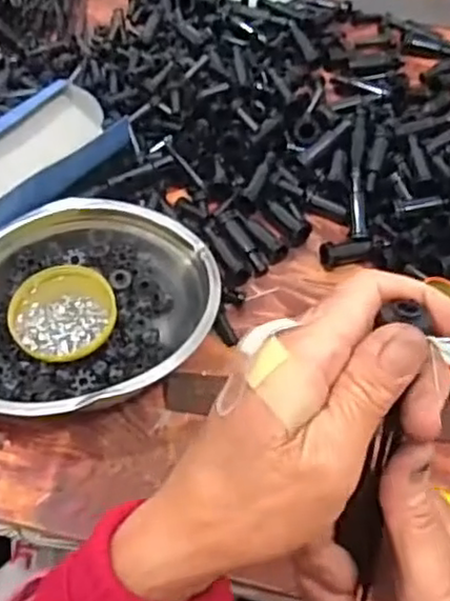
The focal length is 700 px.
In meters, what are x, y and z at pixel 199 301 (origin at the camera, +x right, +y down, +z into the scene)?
(-0.022, 0.000, 0.581)

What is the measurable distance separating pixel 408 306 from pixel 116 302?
351 mm

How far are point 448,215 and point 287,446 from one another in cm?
44.4

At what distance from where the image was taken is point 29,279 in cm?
58.0

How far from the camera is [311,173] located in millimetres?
682

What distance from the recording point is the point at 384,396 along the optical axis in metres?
0.250

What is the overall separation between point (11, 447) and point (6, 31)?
0.485 metres

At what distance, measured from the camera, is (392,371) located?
248mm

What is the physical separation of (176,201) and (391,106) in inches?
10.25

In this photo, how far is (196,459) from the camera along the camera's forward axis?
25.4 cm

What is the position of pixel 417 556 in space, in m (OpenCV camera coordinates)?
(0.076, 0.102, 0.283)

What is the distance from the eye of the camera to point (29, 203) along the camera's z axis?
0.573m

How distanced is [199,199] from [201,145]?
2.19 inches

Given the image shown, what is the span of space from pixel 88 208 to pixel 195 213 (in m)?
0.116

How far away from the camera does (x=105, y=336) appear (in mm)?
556

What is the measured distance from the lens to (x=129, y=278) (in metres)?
0.599

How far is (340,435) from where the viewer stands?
24.0 cm

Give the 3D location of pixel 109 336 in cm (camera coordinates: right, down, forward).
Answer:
(-9.3, 2.8, 55.9)
